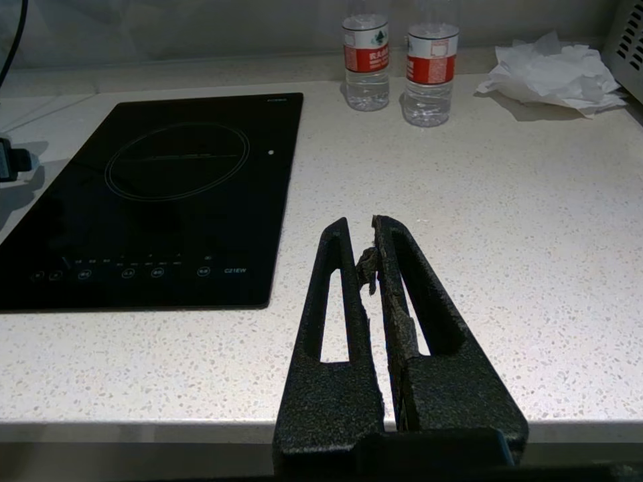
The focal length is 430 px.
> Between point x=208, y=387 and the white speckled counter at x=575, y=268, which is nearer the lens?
Point x=208, y=387 is closest.
